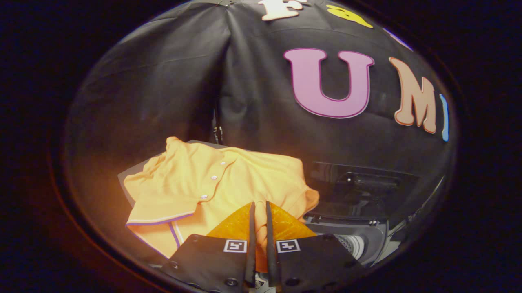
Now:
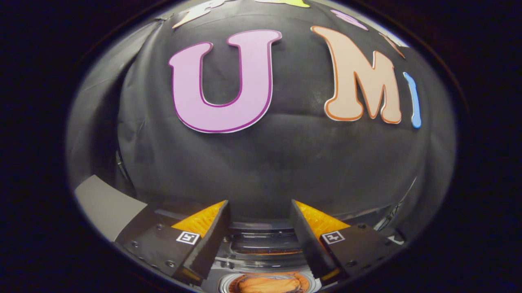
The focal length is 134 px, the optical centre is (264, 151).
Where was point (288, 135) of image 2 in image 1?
[372, 127]
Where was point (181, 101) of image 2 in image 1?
[300, 90]
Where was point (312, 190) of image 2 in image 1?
[376, 168]
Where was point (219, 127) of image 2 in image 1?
[330, 114]
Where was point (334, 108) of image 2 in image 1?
[399, 116]
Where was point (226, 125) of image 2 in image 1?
[335, 113]
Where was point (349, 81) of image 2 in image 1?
[408, 100]
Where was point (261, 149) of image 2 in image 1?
[355, 133]
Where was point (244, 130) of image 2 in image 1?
[347, 119]
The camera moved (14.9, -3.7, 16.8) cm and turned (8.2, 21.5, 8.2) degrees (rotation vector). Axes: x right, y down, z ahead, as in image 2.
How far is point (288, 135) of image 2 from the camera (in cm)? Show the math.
Match in image 1: (372, 127)
Lens distortion: too large to triangulate
Depth ~ 28.6 cm
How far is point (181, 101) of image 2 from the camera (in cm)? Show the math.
Match in image 1: (300, 90)
Lens distortion: too large to triangulate
Depth ~ 28.1 cm
